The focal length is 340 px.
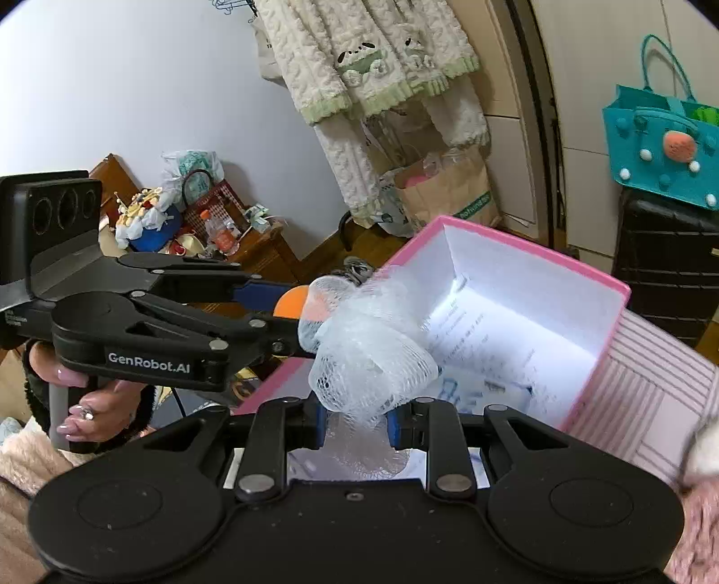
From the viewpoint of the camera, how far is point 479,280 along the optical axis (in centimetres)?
34.5

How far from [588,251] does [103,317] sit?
3.972ft

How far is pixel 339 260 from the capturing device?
157.6 centimetres

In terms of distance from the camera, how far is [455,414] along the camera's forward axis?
98 mm

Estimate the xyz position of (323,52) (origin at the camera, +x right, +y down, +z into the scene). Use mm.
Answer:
(-70, -589, 593)

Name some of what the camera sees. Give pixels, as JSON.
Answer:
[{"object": "white mesh bath pouf", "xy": [369, 351]}]

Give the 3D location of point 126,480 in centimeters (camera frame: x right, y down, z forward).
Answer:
(-4.8, 3.6, 5.2)

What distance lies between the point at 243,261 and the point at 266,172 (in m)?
0.483

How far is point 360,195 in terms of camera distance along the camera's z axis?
90.4 cm

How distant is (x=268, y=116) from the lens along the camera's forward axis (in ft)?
3.760

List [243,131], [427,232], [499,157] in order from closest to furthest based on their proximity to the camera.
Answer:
1. [427,232]
2. [499,157]
3. [243,131]

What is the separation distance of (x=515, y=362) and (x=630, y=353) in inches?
4.97

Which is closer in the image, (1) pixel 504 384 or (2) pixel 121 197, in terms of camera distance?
(1) pixel 504 384

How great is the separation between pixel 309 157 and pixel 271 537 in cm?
147.4

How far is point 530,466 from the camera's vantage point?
60 millimetres

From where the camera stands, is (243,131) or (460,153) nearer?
(460,153)

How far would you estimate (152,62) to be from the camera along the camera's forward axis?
77.8cm

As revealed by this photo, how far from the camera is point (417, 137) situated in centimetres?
116.0
